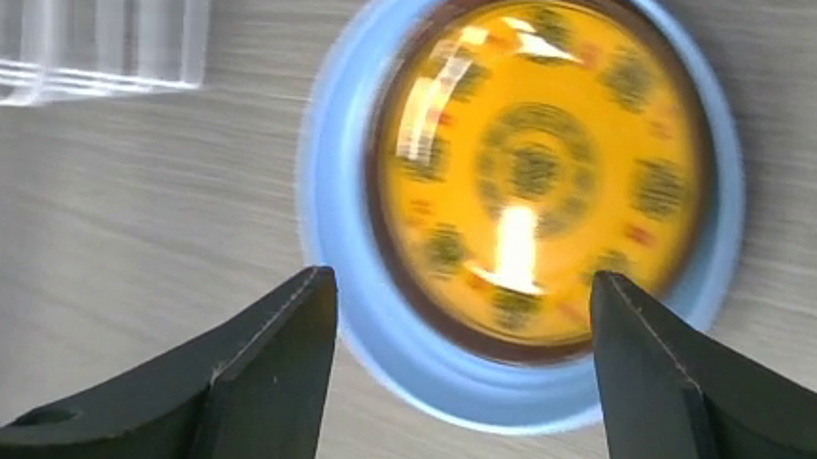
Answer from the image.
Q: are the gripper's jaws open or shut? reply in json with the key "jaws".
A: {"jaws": "open"}
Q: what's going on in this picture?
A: a dark two-fingered gripper is over a blue plate holding a shiny round yellow-orange item with a brown rim and green patterns, with part of a white wire rack in the corner of a grey wood-look surface.
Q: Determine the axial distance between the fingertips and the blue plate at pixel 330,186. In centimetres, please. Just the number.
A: 14.7
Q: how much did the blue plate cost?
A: i can't tell what the plate cost from a photo.
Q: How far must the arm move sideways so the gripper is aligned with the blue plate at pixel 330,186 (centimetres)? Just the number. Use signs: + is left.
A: 6.6
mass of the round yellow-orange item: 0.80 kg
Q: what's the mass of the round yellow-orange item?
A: its mass is given as 0.80 kg.
